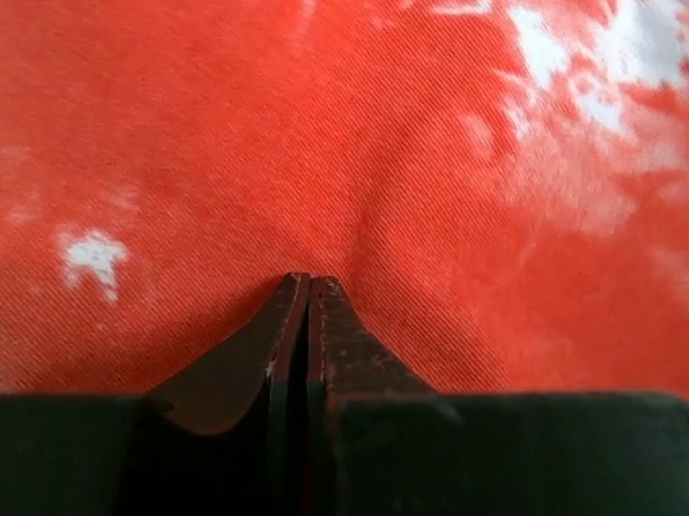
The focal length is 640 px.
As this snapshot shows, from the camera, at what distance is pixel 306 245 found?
14.3 cm

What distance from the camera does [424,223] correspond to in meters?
0.148

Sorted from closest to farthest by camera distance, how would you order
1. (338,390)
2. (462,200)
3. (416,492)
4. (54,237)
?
(416,492)
(338,390)
(54,237)
(462,200)

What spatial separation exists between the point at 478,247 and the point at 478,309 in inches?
0.57

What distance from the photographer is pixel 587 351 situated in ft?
0.521

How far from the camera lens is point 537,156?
15.7 cm

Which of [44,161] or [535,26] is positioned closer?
[44,161]

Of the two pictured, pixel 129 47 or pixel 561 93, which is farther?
pixel 561 93

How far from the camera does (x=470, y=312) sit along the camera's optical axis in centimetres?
14.9

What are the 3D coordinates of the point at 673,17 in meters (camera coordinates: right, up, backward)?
(0.089, 0.065, -0.169)

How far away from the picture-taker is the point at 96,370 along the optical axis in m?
0.132

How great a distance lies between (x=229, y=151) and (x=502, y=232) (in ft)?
0.221

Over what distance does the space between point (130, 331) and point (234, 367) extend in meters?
0.053

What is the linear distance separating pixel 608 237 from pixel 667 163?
0.028 m

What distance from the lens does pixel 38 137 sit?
13.2cm

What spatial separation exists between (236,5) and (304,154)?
0.038 m

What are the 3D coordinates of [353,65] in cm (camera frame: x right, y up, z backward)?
(0.2, 4.6, -15.0)

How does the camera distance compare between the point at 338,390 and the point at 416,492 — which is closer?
the point at 416,492

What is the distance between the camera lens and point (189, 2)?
14.0cm

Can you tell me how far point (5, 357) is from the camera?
12.7 cm

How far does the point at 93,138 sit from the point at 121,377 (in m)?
0.051

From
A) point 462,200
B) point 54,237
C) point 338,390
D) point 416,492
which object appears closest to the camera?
point 416,492

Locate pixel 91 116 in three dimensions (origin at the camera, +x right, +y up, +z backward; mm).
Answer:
(-55, 31, -135)
